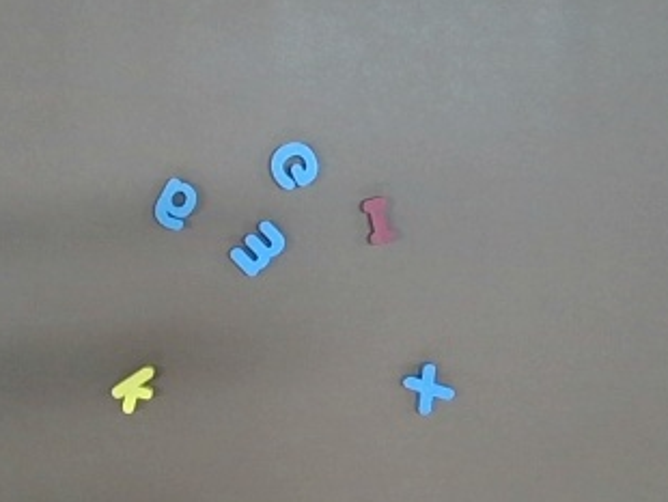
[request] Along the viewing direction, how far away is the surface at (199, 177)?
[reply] 569 mm.
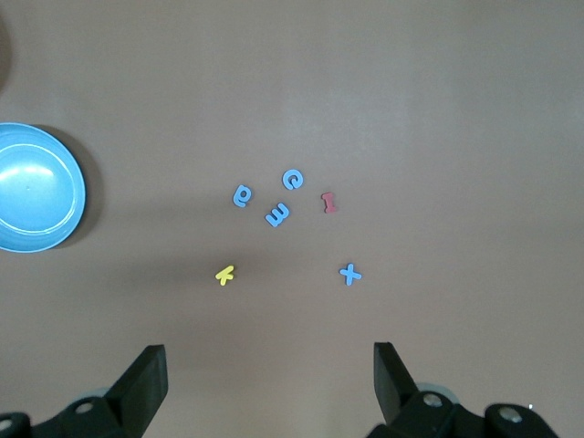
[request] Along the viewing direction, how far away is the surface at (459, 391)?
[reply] 645 mm.
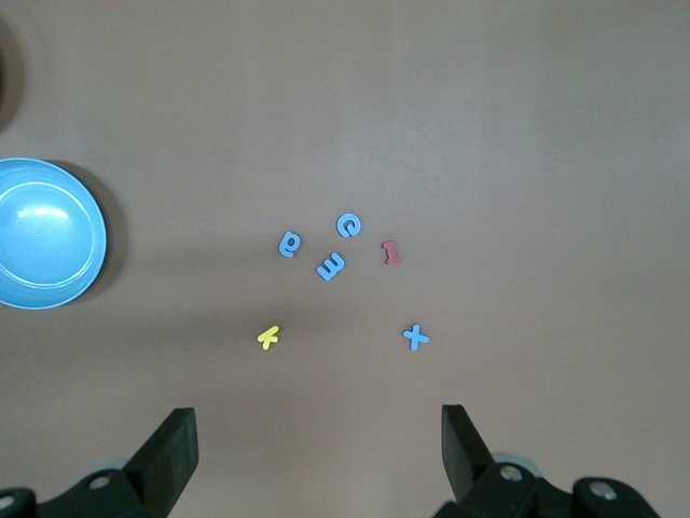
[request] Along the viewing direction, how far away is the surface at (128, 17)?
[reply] 528 mm.
